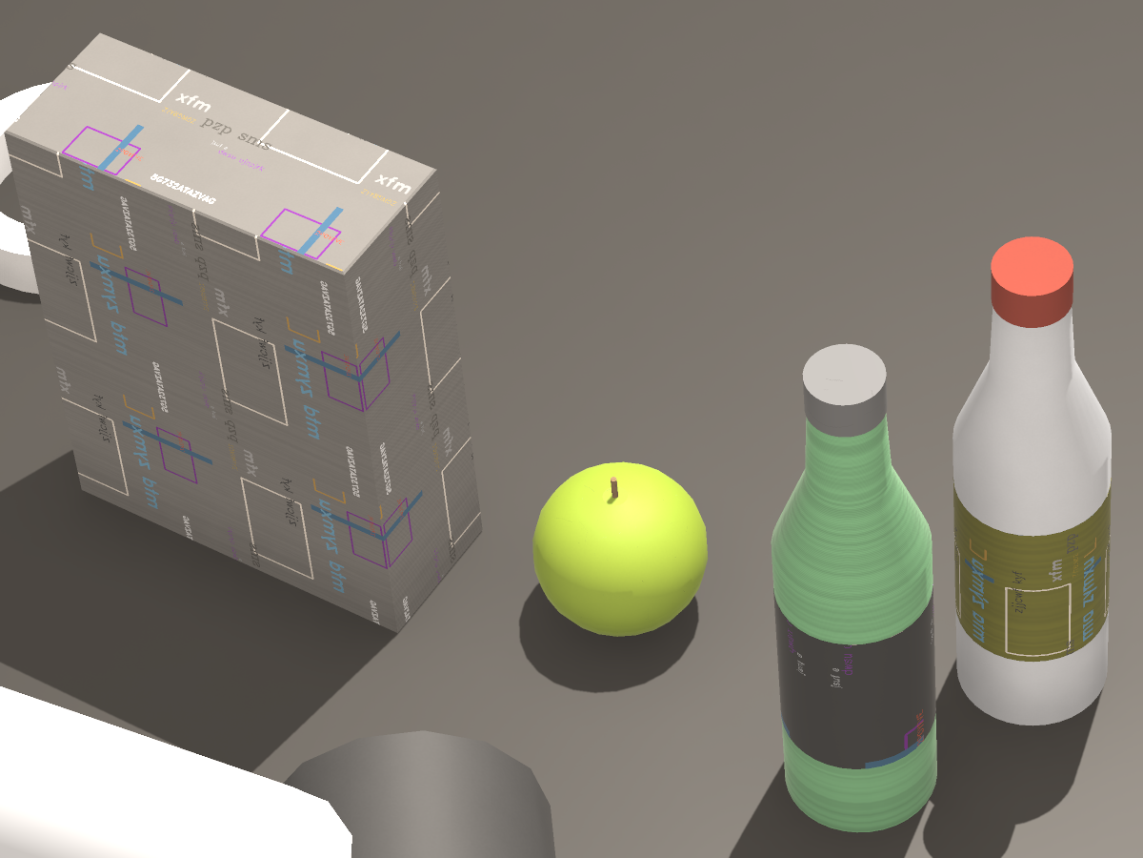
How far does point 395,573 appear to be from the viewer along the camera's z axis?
197.2 centimetres

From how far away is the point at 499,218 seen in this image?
2.149 metres

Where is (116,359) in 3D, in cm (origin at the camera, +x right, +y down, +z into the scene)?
(-18.3, -2.8, 197.1)

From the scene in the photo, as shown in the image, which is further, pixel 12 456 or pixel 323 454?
pixel 12 456

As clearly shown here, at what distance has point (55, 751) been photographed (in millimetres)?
1334

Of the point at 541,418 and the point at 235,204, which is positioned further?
the point at 541,418

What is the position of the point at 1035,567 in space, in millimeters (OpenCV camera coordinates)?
(177, 53, 1868)

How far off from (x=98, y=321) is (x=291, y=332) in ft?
0.362

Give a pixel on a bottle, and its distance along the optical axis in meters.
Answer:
(1032,504), 1.842 meters

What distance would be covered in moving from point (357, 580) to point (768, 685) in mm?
172

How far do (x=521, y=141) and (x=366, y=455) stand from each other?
304 mm

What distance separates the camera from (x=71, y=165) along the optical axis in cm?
189.1

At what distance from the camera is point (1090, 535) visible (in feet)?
6.126

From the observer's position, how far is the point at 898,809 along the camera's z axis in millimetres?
1906

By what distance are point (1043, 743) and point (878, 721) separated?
0.102 meters

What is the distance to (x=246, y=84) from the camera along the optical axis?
2.217 metres

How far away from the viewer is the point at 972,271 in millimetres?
2108
